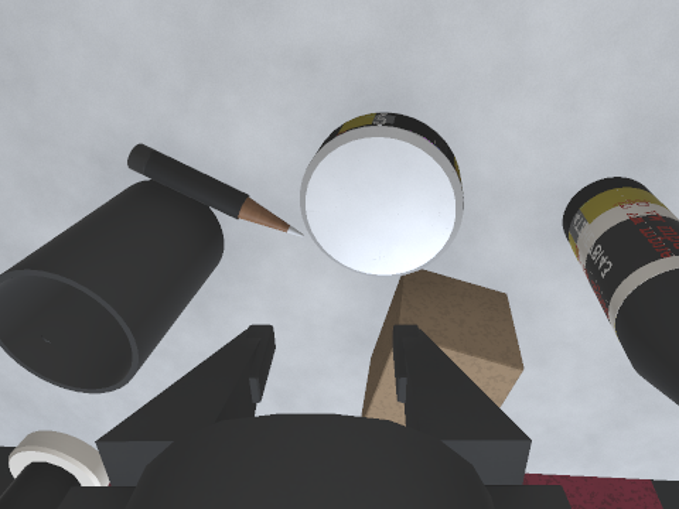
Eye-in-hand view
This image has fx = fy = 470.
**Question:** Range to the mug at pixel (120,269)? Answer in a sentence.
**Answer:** Measured from the camera, the mug at pixel (120,269) is 0.221 meters away.

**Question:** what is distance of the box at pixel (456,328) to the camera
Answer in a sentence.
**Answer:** The distance between the lens and the box at pixel (456,328) is 0.247 meters.

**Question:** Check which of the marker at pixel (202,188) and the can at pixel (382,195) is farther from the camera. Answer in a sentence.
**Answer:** Between the marker at pixel (202,188) and the can at pixel (382,195), the greater distance from the camera belongs to the marker.

